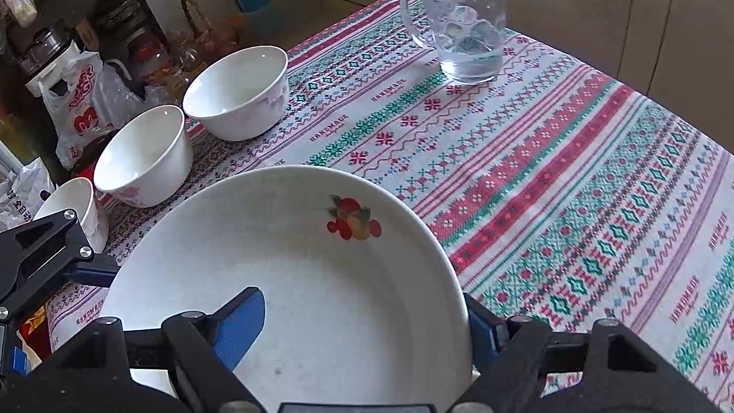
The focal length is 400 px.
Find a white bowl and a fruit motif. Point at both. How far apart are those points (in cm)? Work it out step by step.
White bowl: pixel (239, 77), depth ≈ 39.5 cm
Fruit motif: pixel (354, 223), depth ≈ 15.9 cm
Offset in the image plane ≈ 19.1 cm
Depth offset = 39.5 - 15.9 = 23.6 cm
Total distance = sqrt(offset in the image plane^2 + depth offset^2) = sqrt(19.1^2 + 23.6^2) = 30.4 cm
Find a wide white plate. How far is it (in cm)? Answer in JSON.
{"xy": [366, 317], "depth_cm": 14.8}
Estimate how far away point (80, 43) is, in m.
1.114
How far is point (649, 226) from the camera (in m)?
0.224
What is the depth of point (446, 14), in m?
0.293
